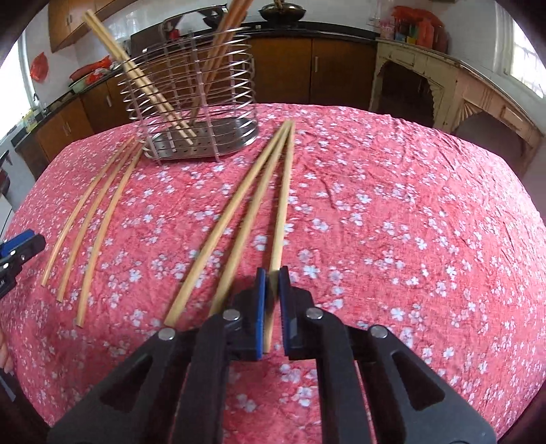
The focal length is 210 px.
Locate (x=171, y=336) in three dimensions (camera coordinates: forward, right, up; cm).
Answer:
(6.0, -3.6, -4.0)

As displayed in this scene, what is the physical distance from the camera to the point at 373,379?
48 millimetres

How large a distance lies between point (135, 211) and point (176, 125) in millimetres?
107

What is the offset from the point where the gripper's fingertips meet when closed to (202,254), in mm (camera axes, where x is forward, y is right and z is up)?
(7, -49, 15)

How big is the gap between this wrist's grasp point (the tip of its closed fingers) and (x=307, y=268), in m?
0.023

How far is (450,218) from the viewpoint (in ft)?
0.501

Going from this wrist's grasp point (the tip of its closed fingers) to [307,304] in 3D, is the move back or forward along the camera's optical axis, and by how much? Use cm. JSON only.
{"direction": "back", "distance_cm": 4.4}

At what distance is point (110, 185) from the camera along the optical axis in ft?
0.655

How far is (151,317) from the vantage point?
111 millimetres

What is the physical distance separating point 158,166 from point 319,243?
0.637ft

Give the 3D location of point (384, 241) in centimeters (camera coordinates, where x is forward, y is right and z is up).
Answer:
(14.2, 8.4, -1.4)

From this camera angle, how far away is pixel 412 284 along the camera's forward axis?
119mm

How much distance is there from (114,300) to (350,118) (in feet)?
1.169

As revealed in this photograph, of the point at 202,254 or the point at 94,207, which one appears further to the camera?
the point at 94,207

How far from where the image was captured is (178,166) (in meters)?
0.208

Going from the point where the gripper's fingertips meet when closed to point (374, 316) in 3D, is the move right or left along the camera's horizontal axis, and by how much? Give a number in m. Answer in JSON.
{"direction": "right", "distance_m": 0.062}

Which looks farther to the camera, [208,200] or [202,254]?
[208,200]

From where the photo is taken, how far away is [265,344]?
0.336 ft

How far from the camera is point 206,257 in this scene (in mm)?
137

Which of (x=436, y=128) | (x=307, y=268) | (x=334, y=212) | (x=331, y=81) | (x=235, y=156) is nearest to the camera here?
(x=307, y=268)

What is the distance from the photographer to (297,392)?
0.278 ft

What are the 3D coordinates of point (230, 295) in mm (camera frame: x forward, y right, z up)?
(123, -26, -45)

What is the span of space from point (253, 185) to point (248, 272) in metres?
0.082

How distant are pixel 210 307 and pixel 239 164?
13.9 centimetres

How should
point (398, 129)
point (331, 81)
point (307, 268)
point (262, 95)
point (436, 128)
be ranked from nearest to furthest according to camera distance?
point (307, 268)
point (398, 129)
point (436, 128)
point (331, 81)
point (262, 95)

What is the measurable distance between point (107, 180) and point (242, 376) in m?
0.252
